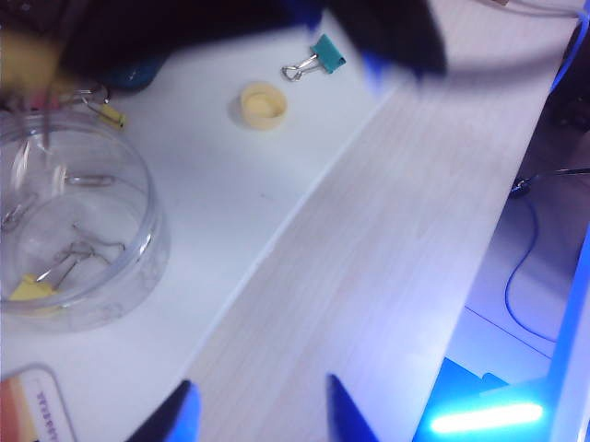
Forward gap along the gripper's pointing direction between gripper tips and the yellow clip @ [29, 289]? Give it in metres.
0.115 m

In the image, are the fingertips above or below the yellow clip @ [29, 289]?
below

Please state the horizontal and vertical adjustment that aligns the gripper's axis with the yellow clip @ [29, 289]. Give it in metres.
left: 0.139 m; down: 0.063 m

